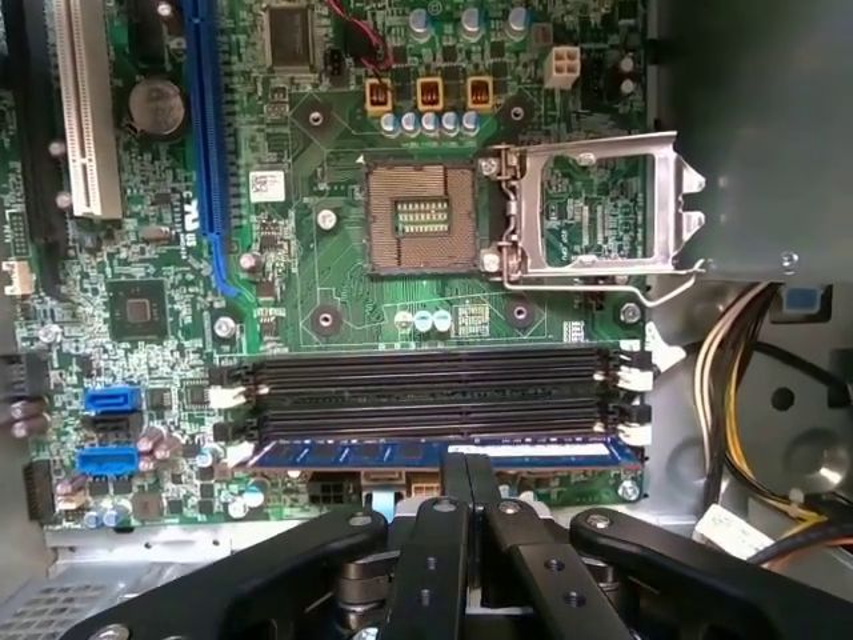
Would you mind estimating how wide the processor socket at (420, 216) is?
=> About 1.6 in across.
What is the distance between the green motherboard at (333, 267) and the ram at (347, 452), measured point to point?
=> Approximately 2.7 in.
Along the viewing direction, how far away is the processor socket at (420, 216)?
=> Maybe 7.8 in.
